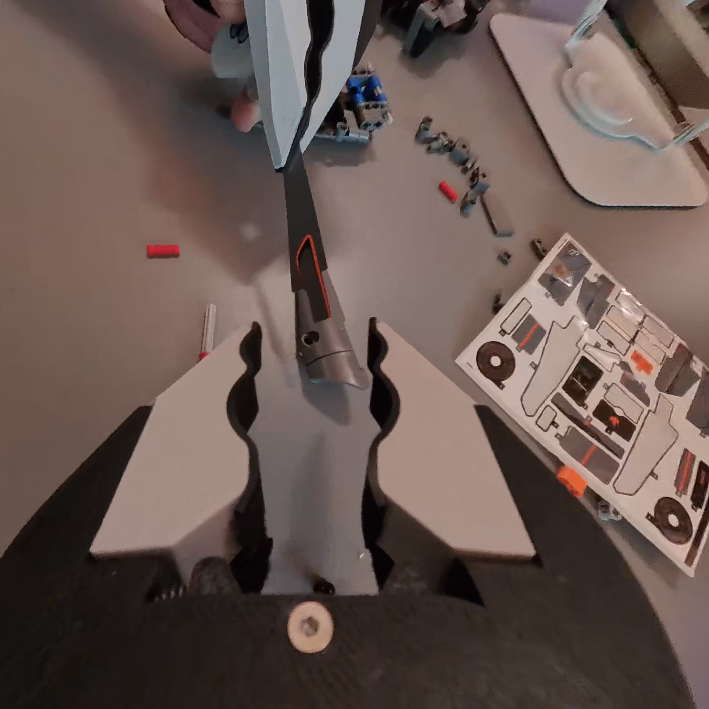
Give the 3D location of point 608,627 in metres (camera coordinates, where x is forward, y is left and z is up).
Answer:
(0.057, -0.034, -0.038)

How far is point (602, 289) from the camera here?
0.291 meters

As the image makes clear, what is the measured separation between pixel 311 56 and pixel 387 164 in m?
0.106

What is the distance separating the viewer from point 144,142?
8.29 inches

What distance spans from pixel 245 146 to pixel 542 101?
27.6cm

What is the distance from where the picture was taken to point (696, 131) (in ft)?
1.192

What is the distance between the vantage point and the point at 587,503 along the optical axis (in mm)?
225

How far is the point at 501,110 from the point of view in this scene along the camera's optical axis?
0.341 m

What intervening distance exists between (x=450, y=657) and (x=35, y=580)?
59 millimetres

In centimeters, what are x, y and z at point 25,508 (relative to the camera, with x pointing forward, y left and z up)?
(13.3, 12.7, -5.9)

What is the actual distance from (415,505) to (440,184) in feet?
0.847

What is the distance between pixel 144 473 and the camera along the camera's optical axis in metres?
0.070

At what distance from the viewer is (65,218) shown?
0.179 meters

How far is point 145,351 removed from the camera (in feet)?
0.557

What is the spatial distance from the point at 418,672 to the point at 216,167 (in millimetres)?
247

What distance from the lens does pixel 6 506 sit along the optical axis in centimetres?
13.1

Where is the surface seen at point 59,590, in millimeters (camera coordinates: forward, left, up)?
(51, 44, -35)

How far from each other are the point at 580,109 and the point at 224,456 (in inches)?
17.10
